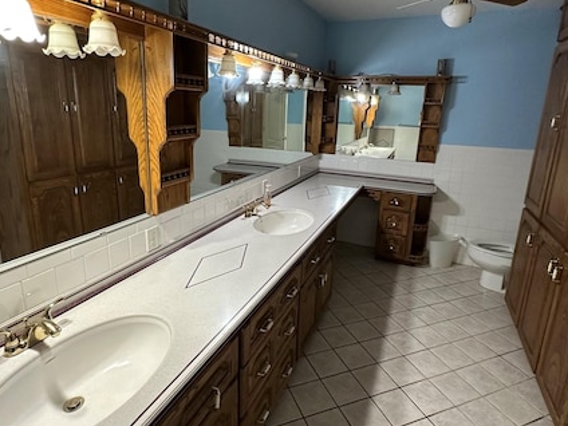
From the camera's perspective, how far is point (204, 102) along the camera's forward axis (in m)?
1.91

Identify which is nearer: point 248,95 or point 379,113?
point 248,95

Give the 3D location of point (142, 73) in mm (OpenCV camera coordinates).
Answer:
(-586, -583, 1327)

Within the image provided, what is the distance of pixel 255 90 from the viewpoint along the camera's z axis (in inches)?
95.8

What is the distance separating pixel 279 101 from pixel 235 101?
0.69 metres

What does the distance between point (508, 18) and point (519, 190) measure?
1553 mm

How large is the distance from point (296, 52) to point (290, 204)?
4.58 ft

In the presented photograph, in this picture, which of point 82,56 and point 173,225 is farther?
point 173,225

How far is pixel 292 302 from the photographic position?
1.76 meters

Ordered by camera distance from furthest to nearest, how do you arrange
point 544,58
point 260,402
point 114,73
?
point 544,58, point 260,402, point 114,73

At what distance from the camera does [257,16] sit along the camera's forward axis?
2197mm

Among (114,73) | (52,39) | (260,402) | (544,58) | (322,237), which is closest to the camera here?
(52,39)

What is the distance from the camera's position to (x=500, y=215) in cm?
334

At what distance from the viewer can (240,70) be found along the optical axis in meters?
2.18

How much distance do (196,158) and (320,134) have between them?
2.04m

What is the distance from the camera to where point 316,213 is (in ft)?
7.61

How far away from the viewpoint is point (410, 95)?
3.29 meters

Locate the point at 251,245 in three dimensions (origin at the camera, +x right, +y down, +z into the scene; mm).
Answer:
(-176, 161, 1778)

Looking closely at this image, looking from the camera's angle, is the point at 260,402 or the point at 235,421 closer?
the point at 235,421

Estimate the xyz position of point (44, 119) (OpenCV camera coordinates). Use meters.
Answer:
(-0.81, -0.32, 1.09)

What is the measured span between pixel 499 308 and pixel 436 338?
0.79 meters

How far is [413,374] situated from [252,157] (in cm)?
177

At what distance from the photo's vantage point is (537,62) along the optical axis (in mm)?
2910
